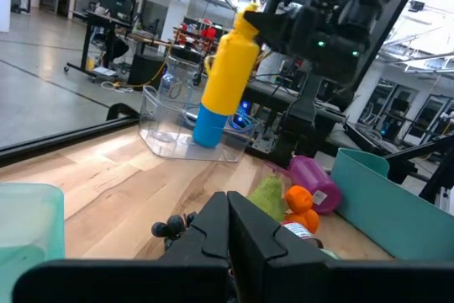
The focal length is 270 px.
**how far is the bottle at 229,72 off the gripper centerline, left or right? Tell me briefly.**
35 millimeters right or so.

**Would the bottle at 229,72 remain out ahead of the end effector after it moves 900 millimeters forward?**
No

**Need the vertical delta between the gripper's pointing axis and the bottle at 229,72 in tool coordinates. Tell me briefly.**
You need 26 millimeters up.

